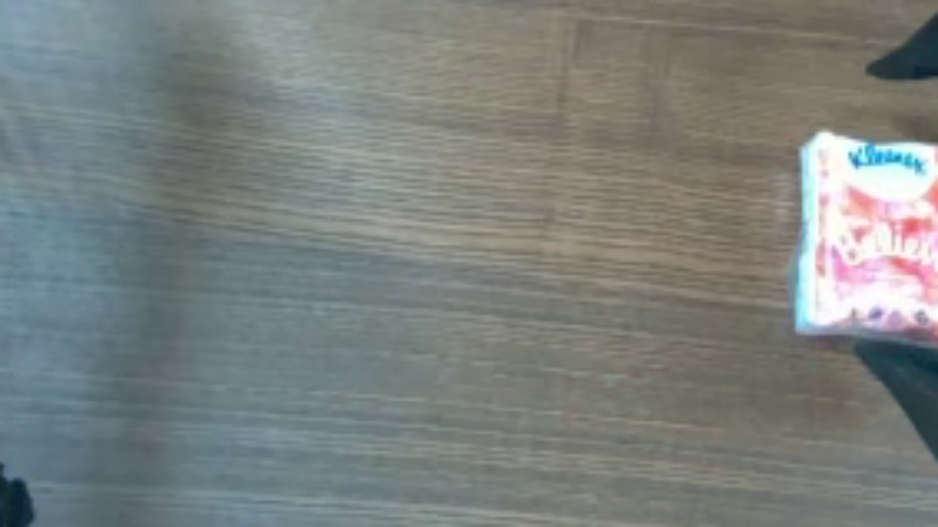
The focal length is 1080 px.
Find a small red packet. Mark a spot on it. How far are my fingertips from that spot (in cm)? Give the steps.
Where the fingertips would meet: at (534, 502), depth ≈ 9.5 cm
Small red packet: at (879, 273), depth ≈ 36.4 cm
Ahead = object depth - fingertip depth = 36.4 - 9.5 = 26.9 cm
Right of the fingertips ≈ 11.5 cm
Down from the fingertips ≈ 1.8 cm
Distance = sqrt(ahead^2 + right^2 + down^2) = sqrt(26.9^2 + 11.5^2 + 1.8^2) = 29.3 cm
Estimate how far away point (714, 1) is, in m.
0.427
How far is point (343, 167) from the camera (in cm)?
39.9
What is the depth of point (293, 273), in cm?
38.7
